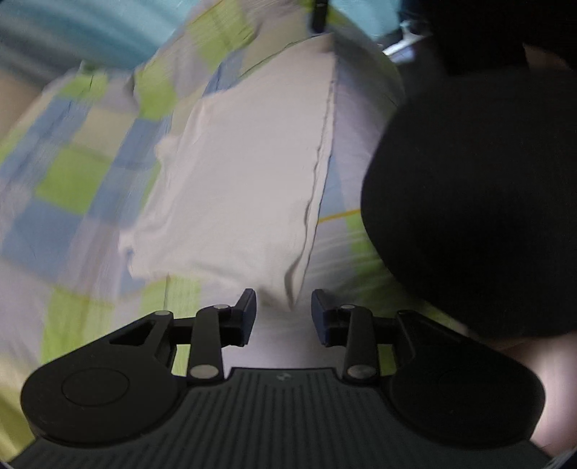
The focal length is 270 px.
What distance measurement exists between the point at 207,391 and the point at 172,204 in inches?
14.69

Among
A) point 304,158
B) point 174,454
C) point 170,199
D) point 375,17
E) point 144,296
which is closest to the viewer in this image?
point 174,454

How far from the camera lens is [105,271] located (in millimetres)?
476

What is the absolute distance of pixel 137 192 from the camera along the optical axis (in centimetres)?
58.2

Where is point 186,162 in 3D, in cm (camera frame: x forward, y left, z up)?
(40.7, 15.9, 11.6)

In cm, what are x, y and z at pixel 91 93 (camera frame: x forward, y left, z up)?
(59.8, 60.9, 44.4)

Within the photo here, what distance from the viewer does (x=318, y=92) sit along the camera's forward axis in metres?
0.274

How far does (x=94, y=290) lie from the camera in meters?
0.445

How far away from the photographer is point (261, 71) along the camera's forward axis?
1.185 feet

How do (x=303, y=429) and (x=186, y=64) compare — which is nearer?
(x=303, y=429)

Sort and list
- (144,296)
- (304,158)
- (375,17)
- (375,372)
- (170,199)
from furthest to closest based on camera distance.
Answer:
(375,17) > (170,199) > (144,296) > (304,158) > (375,372)

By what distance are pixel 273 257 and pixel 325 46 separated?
1.135 feet

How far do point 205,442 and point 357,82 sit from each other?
41.2 cm

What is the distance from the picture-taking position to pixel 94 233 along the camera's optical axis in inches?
19.64

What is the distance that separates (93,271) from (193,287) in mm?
371

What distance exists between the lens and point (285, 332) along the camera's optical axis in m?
0.174

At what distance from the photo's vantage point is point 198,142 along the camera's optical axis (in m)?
0.404

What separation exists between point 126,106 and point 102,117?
0.088m

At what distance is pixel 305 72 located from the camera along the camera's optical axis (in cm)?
30.7

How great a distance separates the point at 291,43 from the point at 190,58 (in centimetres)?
36.1

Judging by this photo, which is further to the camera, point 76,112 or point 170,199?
point 76,112

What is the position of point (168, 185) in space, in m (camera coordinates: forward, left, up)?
(0.435, 0.202, 0.085)

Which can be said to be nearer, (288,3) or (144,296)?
(144,296)
